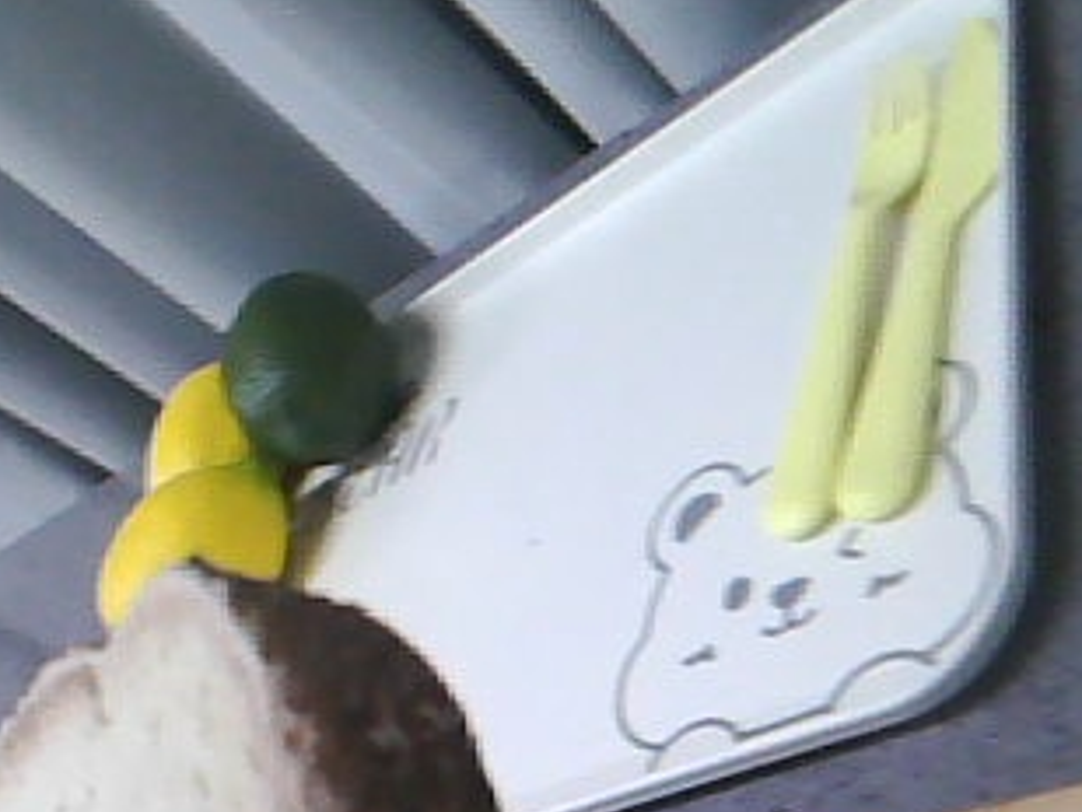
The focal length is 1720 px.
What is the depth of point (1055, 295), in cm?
41.9
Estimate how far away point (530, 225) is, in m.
0.63
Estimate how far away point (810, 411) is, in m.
0.45
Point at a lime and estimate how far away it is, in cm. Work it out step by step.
Location: (306, 348)
Edge pixels: (309, 274), (309, 463)
Size in pixels = 463 - 274 = 189 px
Real size: about 7.3 cm
Depth = focal length * real size / size in pixels = 1720 * 7.3 / 189 = 66.4 cm
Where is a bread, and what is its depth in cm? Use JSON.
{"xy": [229, 810], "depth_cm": 12.8}
